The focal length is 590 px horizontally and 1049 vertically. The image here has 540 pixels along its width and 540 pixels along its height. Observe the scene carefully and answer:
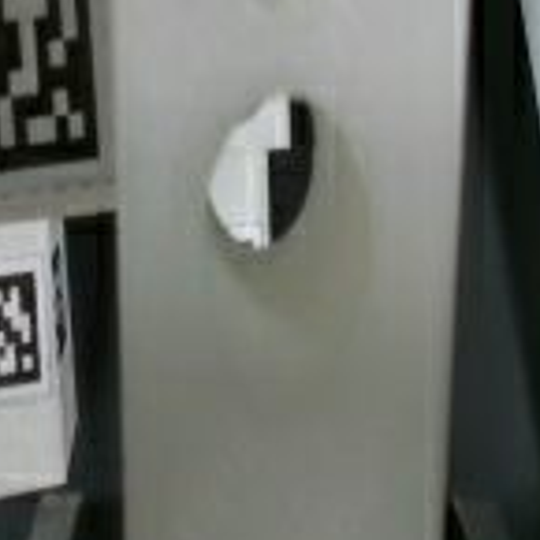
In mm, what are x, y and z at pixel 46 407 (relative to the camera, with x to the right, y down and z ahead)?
(-70, 24, 181)

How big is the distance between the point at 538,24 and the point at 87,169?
0.17 m

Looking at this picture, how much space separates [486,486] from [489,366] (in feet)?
0.09

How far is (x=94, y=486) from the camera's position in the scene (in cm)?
21.7

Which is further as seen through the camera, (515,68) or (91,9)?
(515,68)

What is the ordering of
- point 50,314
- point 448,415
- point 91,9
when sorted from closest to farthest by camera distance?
point 91,9 → point 50,314 → point 448,415

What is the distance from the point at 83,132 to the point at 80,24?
1.1cm

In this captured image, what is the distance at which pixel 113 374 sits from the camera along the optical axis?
21.2cm

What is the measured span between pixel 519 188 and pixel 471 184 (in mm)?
18

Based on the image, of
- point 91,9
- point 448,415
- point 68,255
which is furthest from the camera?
point 448,415

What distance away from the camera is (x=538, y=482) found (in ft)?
0.78

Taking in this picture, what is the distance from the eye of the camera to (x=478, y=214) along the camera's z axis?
0.22m

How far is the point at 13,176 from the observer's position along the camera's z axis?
103 mm

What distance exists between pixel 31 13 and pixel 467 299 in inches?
6.79

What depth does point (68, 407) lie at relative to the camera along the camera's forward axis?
19.6 cm

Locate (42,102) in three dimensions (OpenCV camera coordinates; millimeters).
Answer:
(-41, -17, 102)

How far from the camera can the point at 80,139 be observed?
104mm

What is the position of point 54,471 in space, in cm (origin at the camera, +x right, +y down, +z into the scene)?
(-6.8, 3.6, 18.4)

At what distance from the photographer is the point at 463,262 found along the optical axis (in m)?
0.22

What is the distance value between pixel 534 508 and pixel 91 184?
0.20m

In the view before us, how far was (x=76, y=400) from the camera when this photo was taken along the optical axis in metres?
0.21

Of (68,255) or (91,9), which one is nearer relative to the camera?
(91,9)

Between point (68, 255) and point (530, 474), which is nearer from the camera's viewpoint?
point (68, 255)
